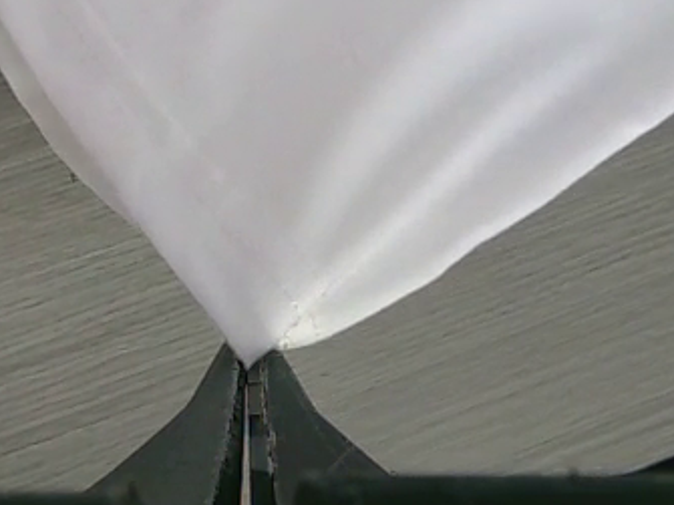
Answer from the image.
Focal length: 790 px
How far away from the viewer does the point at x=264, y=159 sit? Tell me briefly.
The distance from the camera to the point at x=264, y=159 is 224 mm.
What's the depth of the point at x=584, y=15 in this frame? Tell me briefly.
In camera coordinates, the point at x=584, y=15 has a depth of 237 mm.
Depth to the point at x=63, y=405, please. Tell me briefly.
The point at x=63, y=405 is at a depth of 243 mm.
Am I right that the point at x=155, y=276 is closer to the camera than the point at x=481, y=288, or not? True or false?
true
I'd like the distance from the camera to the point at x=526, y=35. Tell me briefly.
From the viewpoint of this photo, the point at x=526, y=35 is 233 mm away.
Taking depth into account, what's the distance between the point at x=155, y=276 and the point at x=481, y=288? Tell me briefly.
The point at x=155, y=276 and the point at x=481, y=288 sit about 113 mm from each other.
